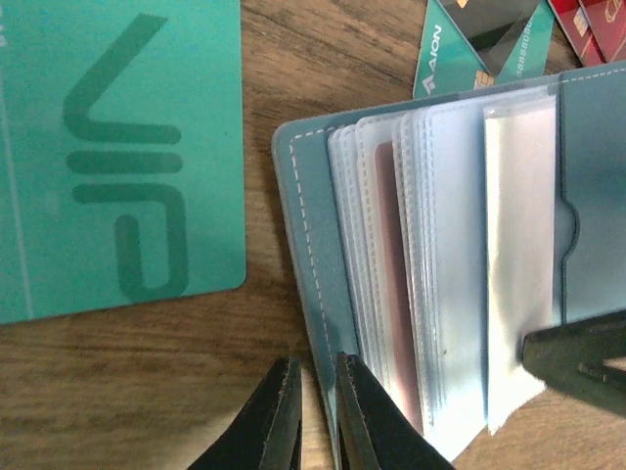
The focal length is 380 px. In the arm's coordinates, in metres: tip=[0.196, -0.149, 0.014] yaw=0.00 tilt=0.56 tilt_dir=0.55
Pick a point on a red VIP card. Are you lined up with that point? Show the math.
Red VIP card: pixel (601, 17)
Going straight down, the gripper lands at: (316, 375)
Offset right in the picture ≈ 0.118 m
Offset up in the picture ≈ 0.105 m
Picture right, in the arm's axes = (cos(yaw), sin(yaw)) = (cos(0.00), sin(0.00)) = (1.000, 0.000)
Picture up, in the arm's axes = (-sin(yaw), cos(yaw)) = (0.000, 1.000)
Move = offset right × picture right + offset up × picture up = 0.118 × (1.000, 0.000) + 0.105 × (0.000, 1.000) = (0.118, 0.105) m
New position = tip + move = (0.196, -0.149) + (0.118, 0.105) = (0.314, -0.044) m
Distance to move = √(0.118² + 0.105²) = 0.158 m
Lined up (within 0.02 m)? 0.158 ≥ 0.02, so no
